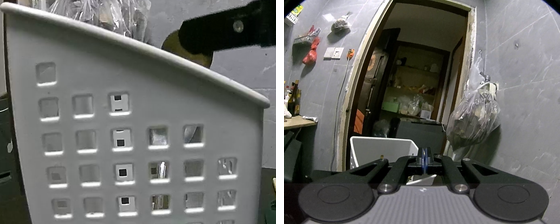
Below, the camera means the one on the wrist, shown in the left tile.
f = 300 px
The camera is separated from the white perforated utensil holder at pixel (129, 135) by 8.4 centimetres.
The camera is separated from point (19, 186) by 108.5 centimetres.
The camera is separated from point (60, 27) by 8.1 centimetres.
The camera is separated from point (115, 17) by 51.7 centimetres.
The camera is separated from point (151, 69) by 8.1 centimetres.
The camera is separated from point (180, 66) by 7.9 centimetres.
